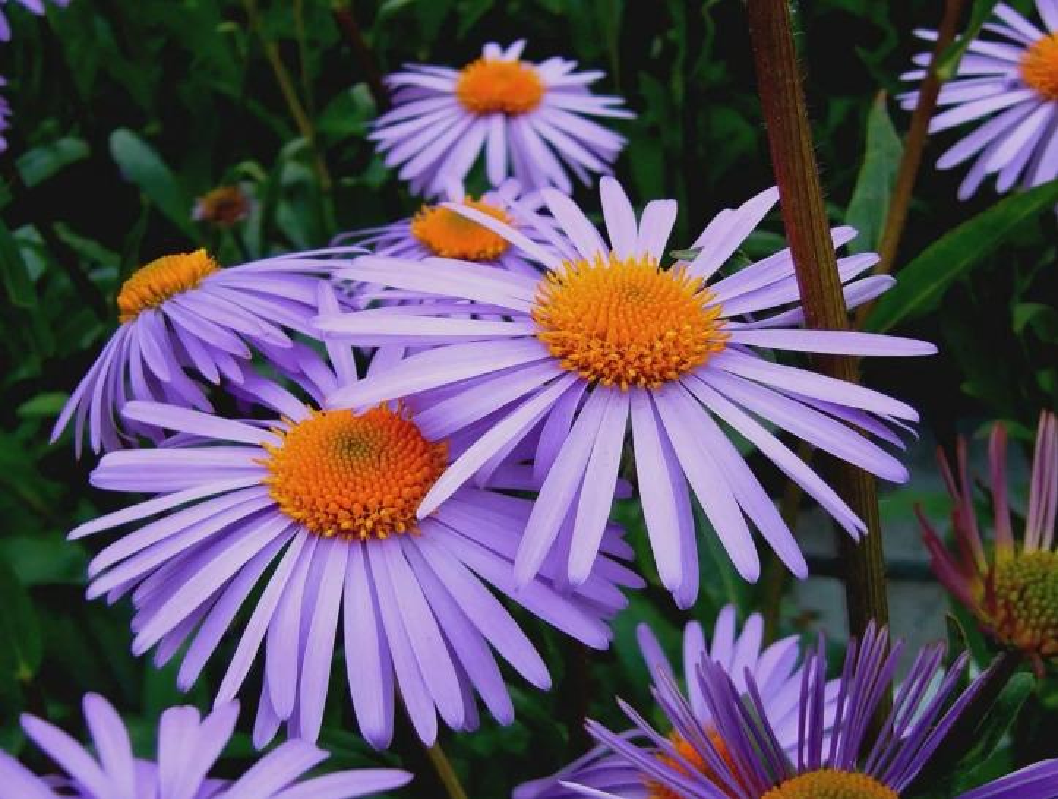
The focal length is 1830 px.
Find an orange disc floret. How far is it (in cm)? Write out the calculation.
Pixel: (628, 321)
Opposite edges: (533, 308), (728, 334)
Size in pixels = sqrt((728 - 533)**2 + (334 - 308)**2) = 197 px
Real size ~ 1.5 cm
Depth = focal length * real size / size in pixels = 1830 * 1.5 / 197 = 13.9 cm
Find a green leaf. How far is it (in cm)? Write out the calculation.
Pixel: (874, 179)
Opposite edges: (864, 250), (884, 92)
Size in pixels = sqrt((884 - 864)**2 + (250 - 92)**2) = 159 px
Real size ~ 1.5 cm
Depth = focal length * real size / size in pixels = 1830 * 1.5 / 159 = 17.3 cm
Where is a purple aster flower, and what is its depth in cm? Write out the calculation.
Pixel: (634, 375)
Opposite edges: (318, 322), (915, 419)
Size in pixels = sqrt((915 - 318)**2 + (419 - 322)**2) = 605 px
Real size ~ 4.5 cm
Depth = focal length * real size / size in pixels = 1830 * 4.5 / 605 = 13.6 cm
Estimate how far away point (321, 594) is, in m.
0.14
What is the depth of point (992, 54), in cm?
23.5
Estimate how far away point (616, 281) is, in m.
0.15
